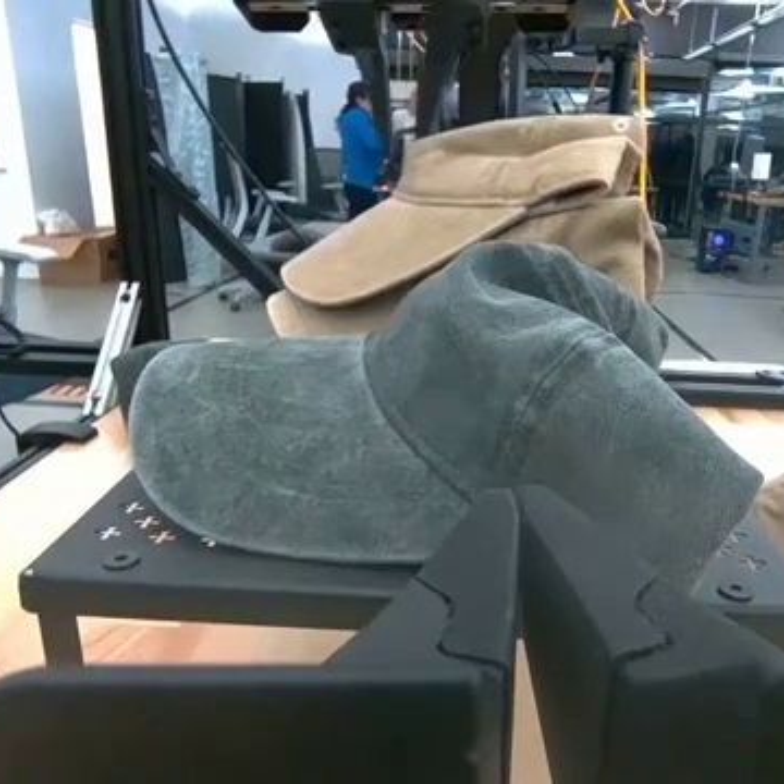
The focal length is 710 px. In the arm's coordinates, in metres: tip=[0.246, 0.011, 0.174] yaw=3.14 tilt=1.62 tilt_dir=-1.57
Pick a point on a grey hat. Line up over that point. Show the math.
Grey hat: pixel (321, 445)
Where the gripper would land: below the picture
Gap right in the picture ≈ -0.049 m
Gap up in the picture ≈ 0.100 m
Picture right, in the arm's axes = (cos(yaw), sin(yaw)) = (cos(3.14), sin(3.14)) = (-1.000, 0.002)
Picture up, in the arm's axes = (-sin(yaw), cos(yaw)) = (-0.002, -1.000)
Move = gap right × picture right + gap up × picture up = -0.049 × (-1.000, 0.002) + 0.100 × (-0.002, -1.000) = (0.049, -0.100) m
New position = tip + move = (0.246, 0.011) + (0.049, -0.100) = (0.295, -0.089) m
Distance to move = √(0.049² + (-0.100)²) = 0.111 m
Lined up to begin with (within 0.02 m)? 0.111 ≥ 0.02, so no
